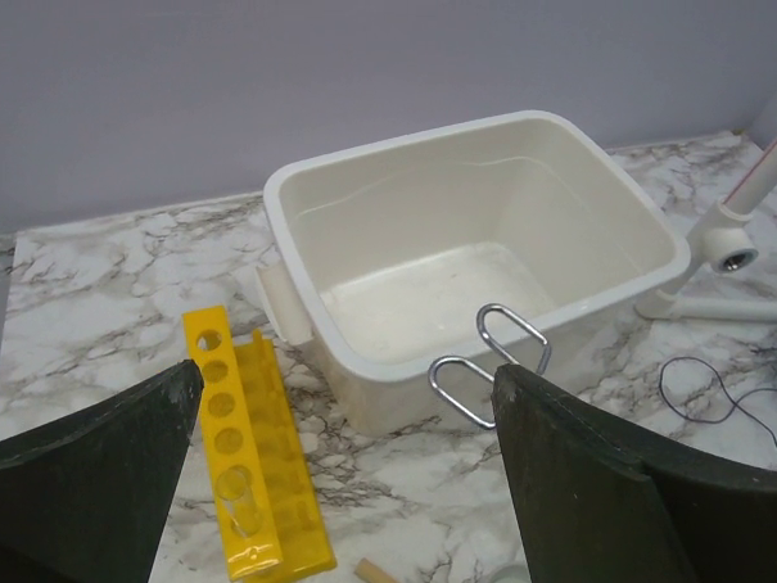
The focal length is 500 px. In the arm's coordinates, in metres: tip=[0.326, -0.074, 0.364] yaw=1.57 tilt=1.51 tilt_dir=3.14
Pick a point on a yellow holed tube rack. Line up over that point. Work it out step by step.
Yellow holed tube rack: pixel (287, 504)
Where the gripper would land: (332, 576)
Offset right in the image ≈ -0.042 m
Offset up in the image ≈ 0.055 m
Image right, in the arm's axes = (cos(yaw), sin(yaw)) = (cos(1.57), sin(1.57)) = (0.001, 1.000)
Image up, in the arm's axes = (-sin(yaw), cos(yaw)) = (-1.000, 0.001)
Move = offset right * image right + offset up * image up = -0.042 * (0.001, 1.000) + 0.055 * (-1.000, 0.001) = (-0.055, -0.042) m
New position = tip + move = (0.326, -0.074) + (-0.055, -0.042) = (0.271, -0.116) m
Length of the move = sqrt((-0.055)^2 + (-0.042)^2) = 0.069 m
Lined up before the move (within 0.02 m)? 0.069 >= 0.02, so no
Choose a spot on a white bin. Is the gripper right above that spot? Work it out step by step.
White bin: pixel (410, 231)
Where the gripper would land: (332, 576)
Offset right in the image ≈ 0.072 m
Offset up in the image ≈ 0.334 m
Image right, in the arm's axes = (cos(yaw), sin(yaw)) = (cos(1.57), sin(1.57)) = (0.001, 1.000)
Image up, in the arm's axes = (-sin(yaw), cos(yaw)) = (-1.000, 0.001)
Move = offset right * image right + offset up * image up = 0.072 * (0.001, 1.000) + 0.334 * (-1.000, 0.001) = (-0.334, 0.072) m
New position = tip + move = (0.326, -0.074) + (-0.334, 0.072) = (-0.008, -0.002) m
Length of the move = sqrt((-0.334)^2 + 0.072^2) = 0.342 m
Lined up (within 0.02 m)? 0.342 >= 0.02, so no
